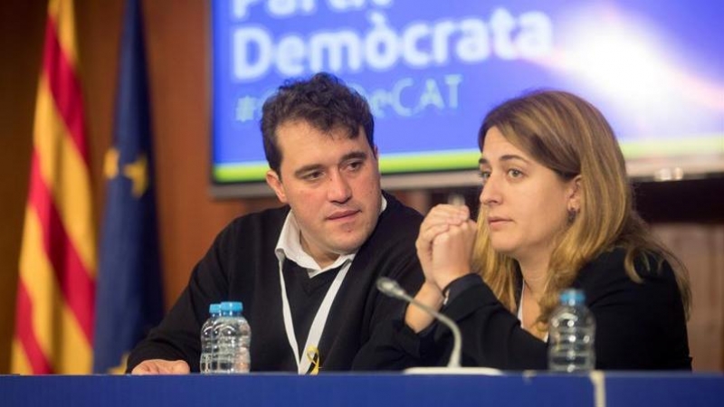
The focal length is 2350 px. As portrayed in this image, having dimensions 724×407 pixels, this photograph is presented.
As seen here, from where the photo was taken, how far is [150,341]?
652cm

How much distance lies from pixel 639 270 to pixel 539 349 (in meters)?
0.39

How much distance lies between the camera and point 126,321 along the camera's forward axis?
935 centimetres

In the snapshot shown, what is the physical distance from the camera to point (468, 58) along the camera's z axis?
28.3 ft

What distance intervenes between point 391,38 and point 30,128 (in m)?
2.66

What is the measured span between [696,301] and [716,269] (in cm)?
14

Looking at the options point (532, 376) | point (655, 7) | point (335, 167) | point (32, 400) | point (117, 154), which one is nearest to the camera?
point (532, 376)

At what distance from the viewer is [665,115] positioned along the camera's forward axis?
8.05 metres

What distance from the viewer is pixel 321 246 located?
6281 millimetres

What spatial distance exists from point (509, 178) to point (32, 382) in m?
1.34

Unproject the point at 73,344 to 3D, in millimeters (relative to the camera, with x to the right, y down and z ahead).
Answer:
(-1206, 589, 9820)

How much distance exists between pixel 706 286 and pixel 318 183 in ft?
9.16

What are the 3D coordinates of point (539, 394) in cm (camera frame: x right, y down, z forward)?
(27, 29, 360)

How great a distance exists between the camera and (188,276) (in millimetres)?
10391

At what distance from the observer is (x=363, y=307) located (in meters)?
5.97

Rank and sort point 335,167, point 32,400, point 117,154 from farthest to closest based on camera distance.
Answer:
point 117,154, point 335,167, point 32,400

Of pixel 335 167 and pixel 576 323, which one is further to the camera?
pixel 335 167

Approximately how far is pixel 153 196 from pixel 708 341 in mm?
2531

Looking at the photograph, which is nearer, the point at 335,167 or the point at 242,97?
the point at 335,167

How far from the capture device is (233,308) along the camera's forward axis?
5.45 metres

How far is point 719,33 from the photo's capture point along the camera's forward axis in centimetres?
796

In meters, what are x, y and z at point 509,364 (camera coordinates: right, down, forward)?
(0.30, 0.33, 4.83)

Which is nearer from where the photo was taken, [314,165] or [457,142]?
[314,165]
